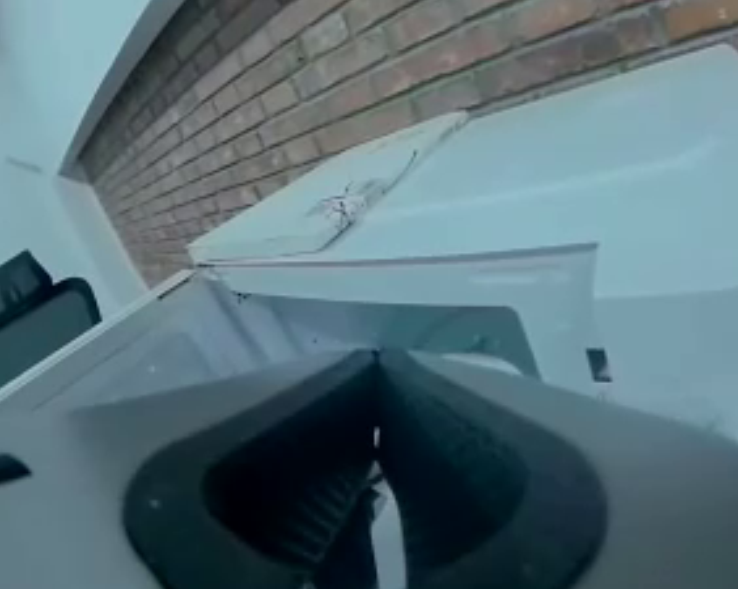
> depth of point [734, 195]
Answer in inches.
4.0 inches
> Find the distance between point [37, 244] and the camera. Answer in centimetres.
198.4 centimetres
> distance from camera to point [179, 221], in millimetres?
1425 millimetres
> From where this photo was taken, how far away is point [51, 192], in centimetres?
196.6 centimetres
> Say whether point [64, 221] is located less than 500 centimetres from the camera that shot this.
Yes
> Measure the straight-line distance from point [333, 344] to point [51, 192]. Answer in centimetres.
242.8 centimetres
